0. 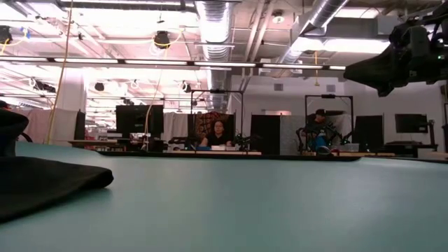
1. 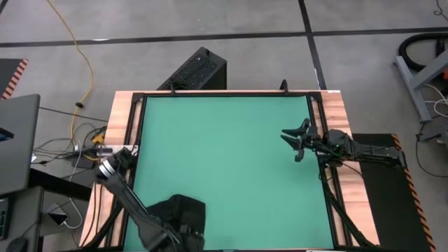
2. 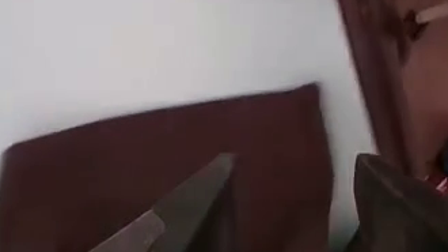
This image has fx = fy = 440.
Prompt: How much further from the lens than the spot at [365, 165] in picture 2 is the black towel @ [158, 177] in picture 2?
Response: about 10.4 cm

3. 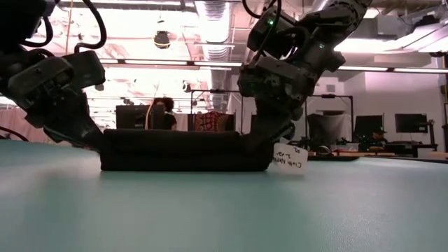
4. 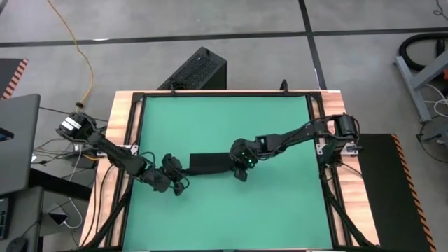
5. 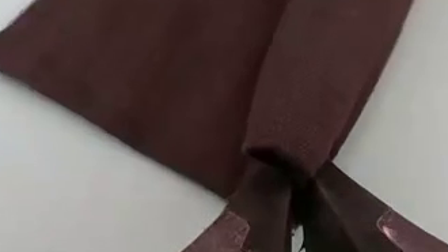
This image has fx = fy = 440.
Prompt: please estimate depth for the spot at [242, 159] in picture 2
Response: about 19.4 cm

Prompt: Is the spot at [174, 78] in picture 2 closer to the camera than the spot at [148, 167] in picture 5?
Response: no

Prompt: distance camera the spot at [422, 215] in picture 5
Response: about 16.6 cm

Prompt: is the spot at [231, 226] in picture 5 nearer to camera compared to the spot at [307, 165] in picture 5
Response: yes

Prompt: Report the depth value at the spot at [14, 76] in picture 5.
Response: about 16.0 cm

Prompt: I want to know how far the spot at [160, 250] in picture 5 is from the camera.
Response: about 14.9 cm

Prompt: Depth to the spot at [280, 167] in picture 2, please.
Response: about 19.2 cm

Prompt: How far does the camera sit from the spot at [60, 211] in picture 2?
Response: about 20.9 cm

